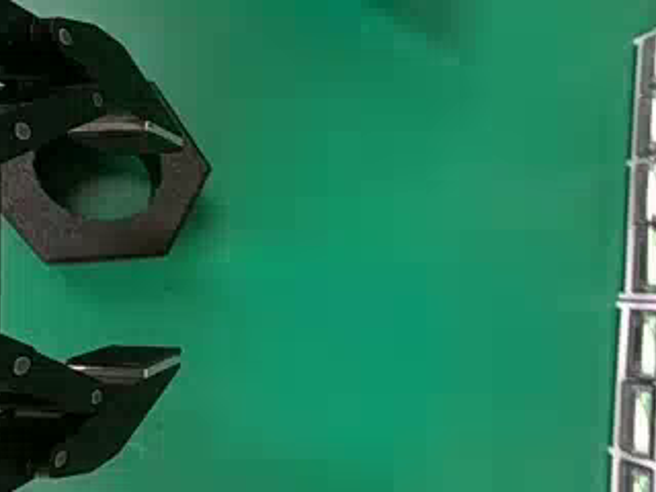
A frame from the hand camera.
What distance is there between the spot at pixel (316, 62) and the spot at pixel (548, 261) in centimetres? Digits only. 29.7
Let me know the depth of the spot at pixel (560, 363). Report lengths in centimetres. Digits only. 43.3
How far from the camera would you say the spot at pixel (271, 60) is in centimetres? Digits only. 31.8
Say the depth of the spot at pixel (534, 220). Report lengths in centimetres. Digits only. 42.7
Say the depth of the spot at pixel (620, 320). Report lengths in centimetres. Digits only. 46.9
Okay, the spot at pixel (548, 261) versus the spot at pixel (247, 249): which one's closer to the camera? spot at pixel (247, 249)
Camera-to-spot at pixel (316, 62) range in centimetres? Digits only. 33.3
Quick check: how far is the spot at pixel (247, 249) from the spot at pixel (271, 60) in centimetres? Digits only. 13.5
